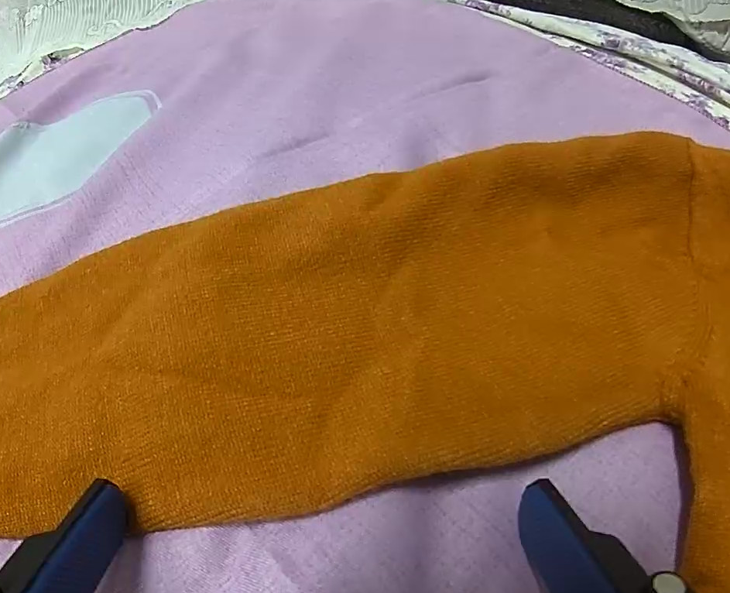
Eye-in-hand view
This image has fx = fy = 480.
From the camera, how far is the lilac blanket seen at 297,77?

Approximately 0.277 m.

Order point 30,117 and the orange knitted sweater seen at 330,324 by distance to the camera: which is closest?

The orange knitted sweater seen at 330,324.

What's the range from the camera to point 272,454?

Approximately 0.107 m.

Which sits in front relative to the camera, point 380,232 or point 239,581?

Point 239,581.

